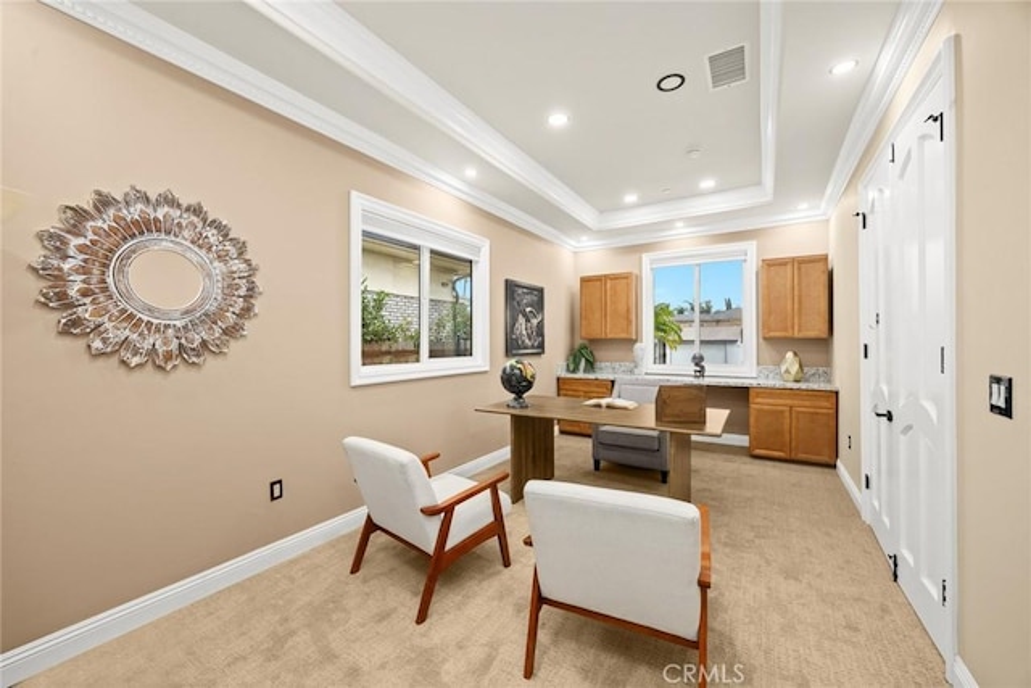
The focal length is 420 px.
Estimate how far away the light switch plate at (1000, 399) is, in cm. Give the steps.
Endpoints: (1000, 375), (1000, 416)
Real span ≈ 12.6 cm
Span in pixels = 416 - 375 = 41 px
Depth = focal length · real span / span in pixels = 420 · 12.6 / 41 = 129.1 cm
